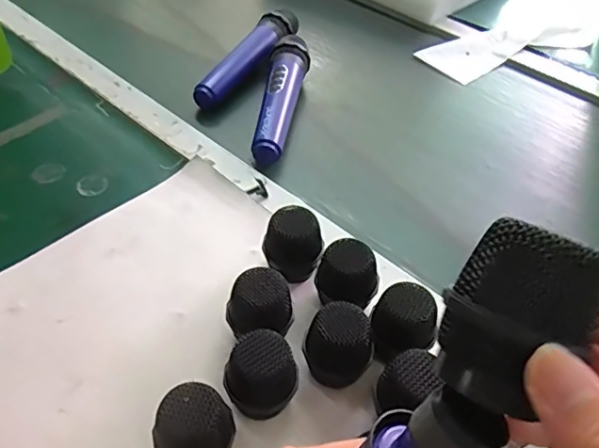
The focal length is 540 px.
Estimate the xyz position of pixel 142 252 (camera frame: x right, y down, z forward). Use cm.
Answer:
(-13.5, 2.5, 46.4)

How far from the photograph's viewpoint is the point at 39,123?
22.67 inches

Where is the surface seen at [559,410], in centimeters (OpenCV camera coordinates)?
(7.3, 5.2, 15.1)

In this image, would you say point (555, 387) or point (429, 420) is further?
point (429, 420)

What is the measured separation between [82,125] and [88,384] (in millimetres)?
305

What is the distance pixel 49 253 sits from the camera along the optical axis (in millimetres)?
457

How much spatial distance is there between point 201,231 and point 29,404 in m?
0.188

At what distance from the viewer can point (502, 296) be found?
0.170 meters

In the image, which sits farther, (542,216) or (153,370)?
(542,216)

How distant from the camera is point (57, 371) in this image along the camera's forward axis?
15.36 inches

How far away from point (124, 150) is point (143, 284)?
0.173 metres

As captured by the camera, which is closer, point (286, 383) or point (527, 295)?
point (527, 295)

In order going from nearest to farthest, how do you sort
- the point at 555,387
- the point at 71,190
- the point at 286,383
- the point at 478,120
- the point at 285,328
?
the point at 555,387
the point at 286,383
the point at 285,328
the point at 71,190
the point at 478,120

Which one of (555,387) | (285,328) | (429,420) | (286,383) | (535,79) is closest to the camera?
(555,387)

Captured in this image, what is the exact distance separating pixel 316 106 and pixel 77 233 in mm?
312

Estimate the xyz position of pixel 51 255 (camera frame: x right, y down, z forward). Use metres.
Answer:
(-0.210, 0.027, 0.456)

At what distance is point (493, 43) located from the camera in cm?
74.9

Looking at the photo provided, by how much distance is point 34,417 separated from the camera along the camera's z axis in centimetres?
36.7

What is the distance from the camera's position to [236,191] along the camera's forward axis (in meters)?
0.517

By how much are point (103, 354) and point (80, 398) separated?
35 millimetres

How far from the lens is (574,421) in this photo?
0.148 meters

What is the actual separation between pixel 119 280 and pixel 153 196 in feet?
0.317

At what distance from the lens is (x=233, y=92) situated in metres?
0.635
